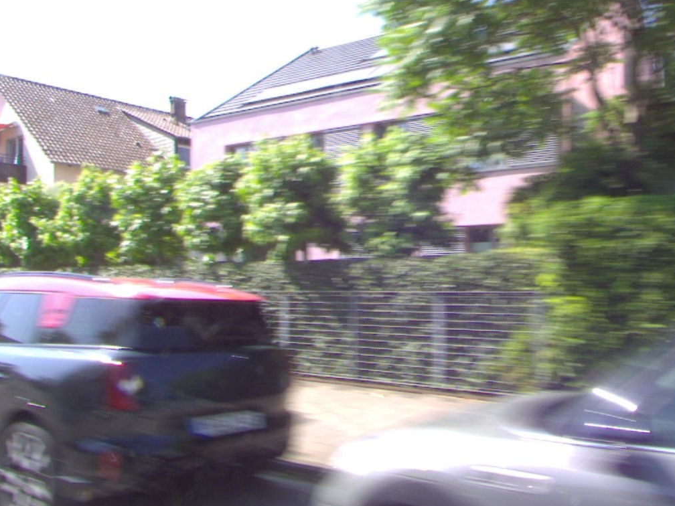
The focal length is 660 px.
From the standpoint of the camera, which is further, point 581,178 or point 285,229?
point 285,229

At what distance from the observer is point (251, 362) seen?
4.80 m

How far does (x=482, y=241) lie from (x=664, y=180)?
7.92 metres

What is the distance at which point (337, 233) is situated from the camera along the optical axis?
10715 millimetres

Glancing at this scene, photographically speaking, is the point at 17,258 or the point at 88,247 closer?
the point at 88,247

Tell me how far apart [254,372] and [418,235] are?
5.08 metres

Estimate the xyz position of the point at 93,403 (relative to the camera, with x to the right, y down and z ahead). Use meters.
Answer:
(-1.43, 0.87, 4.23)

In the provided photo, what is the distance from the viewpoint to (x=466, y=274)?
826 centimetres

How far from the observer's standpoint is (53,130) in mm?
34092

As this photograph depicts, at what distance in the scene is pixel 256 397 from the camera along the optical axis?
4725mm

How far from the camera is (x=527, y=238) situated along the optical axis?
8226mm

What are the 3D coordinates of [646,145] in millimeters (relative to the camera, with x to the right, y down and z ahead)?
(4465, -1525, 8992)

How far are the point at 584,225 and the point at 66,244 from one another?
1229cm

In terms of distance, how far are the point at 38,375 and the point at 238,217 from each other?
741cm

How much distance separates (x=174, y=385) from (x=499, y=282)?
4.66m

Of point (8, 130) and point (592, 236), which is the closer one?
point (592, 236)

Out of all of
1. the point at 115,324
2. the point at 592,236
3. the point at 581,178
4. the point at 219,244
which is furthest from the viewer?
the point at 219,244

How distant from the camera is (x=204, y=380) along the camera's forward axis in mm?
4511

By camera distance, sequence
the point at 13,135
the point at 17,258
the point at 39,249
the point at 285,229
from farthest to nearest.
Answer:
1. the point at 13,135
2. the point at 17,258
3. the point at 39,249
4. the point at 285,229

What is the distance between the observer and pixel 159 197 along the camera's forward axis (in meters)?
13.4

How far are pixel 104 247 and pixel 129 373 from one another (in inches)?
490

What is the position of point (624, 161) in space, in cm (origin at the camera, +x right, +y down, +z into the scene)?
(422, -131, 920)

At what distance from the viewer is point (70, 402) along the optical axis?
4236mm
